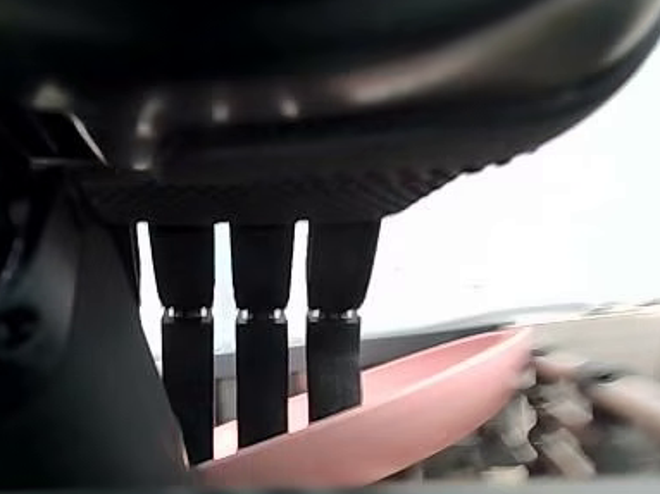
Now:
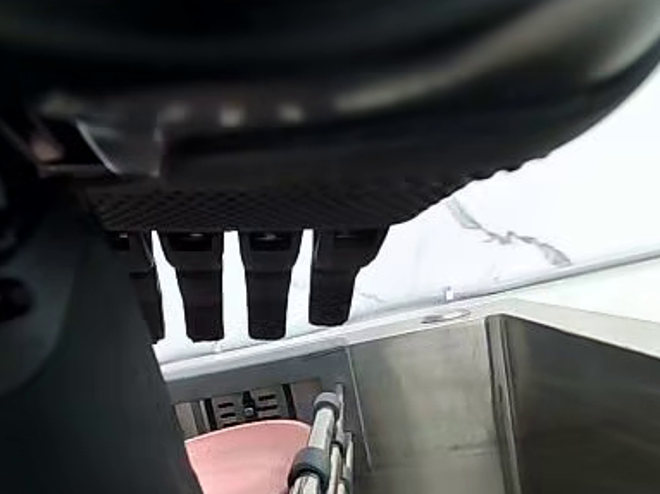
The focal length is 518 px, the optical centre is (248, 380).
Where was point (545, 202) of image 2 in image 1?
out of view
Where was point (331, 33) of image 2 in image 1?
on the gripper
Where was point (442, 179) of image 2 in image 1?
on the gripper
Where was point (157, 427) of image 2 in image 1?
on the gripper
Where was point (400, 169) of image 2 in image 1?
on the gripper
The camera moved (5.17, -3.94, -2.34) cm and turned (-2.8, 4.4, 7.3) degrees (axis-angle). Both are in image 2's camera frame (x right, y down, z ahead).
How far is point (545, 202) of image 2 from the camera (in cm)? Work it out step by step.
Same point in image 1: out of view, so can't triangulate
Depth by eye ≈ 40.4 cm
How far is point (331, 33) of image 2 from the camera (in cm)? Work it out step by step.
Same point in image 1: it moves with the camera, so can't triangulate
Depth by eye ≈ 4.7 cm
